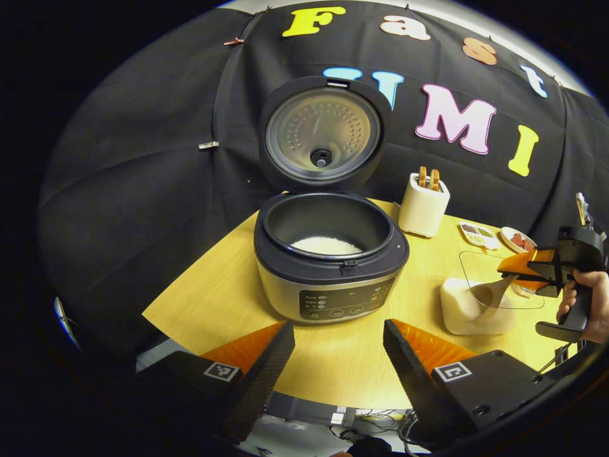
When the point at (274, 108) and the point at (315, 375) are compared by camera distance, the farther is the point at (274, 108).
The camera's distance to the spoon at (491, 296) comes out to two hundred twenty-eight millimetres.
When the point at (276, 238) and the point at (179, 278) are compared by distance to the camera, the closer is the point at (276, 238).
